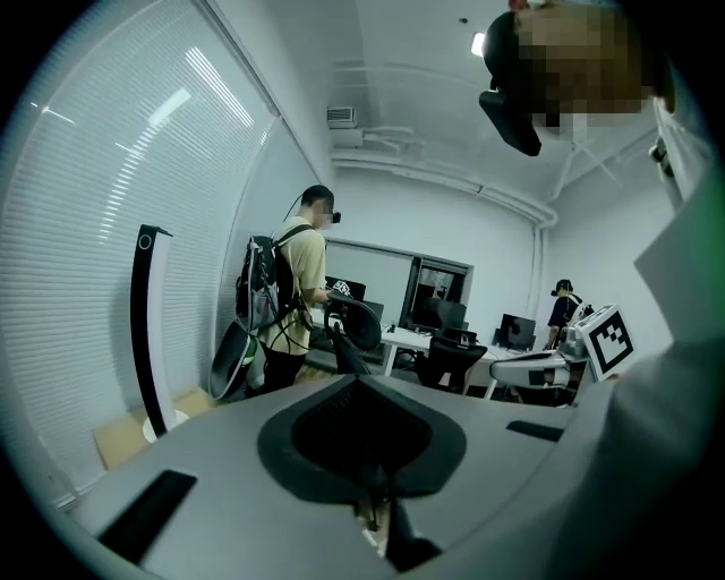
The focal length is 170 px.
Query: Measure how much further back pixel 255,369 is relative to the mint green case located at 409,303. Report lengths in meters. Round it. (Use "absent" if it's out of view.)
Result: absent
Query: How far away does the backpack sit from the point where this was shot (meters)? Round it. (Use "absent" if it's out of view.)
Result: The backpack sits about 0.7m away.
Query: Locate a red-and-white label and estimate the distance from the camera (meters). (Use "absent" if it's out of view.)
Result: absent
